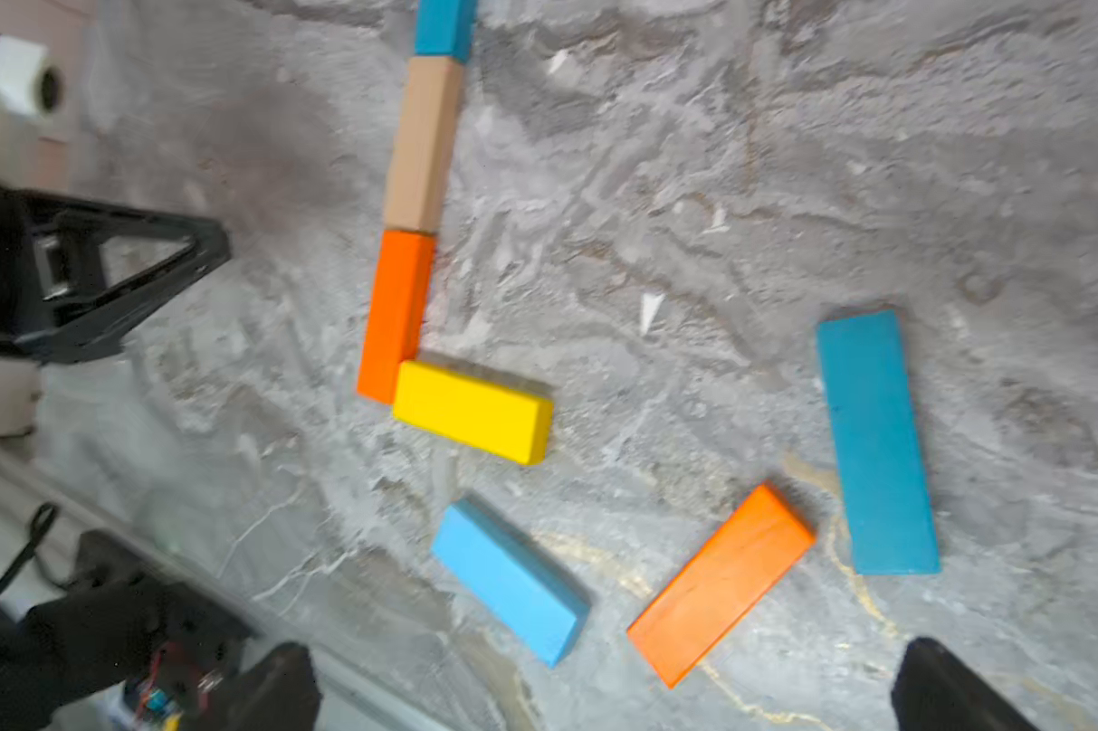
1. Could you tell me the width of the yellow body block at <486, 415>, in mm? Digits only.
32
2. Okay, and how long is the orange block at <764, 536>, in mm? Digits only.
89
